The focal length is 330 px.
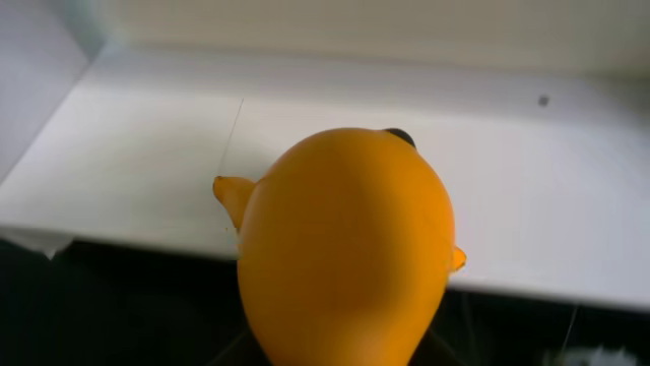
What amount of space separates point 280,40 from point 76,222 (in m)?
0.217

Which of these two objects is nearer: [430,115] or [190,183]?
[190,183]

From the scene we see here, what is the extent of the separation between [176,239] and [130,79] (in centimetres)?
17.3

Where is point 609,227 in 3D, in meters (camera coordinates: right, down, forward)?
(0.191, 0.028, 0.213)

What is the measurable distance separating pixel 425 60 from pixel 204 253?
0.789 feet

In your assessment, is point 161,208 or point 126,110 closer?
point 161,208

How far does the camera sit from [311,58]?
30.4cm

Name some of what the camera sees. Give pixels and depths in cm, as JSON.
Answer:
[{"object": "orange toy", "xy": [346, 264], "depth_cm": 6.7}, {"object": "shelf floor", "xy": [141, 173], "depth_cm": 24.6}]

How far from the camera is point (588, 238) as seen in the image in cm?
20.9

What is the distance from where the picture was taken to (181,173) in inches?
9.62

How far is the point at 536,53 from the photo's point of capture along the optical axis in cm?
26.8

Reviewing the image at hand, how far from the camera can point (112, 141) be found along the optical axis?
26.3cm

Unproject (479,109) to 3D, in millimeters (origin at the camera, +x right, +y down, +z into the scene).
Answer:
(132, -61, 266)

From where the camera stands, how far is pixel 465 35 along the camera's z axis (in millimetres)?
263

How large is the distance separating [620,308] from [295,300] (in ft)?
0.738

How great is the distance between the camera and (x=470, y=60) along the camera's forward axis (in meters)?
0.283

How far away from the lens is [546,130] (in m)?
0.254

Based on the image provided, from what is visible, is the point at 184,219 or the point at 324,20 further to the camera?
the point at 324,20
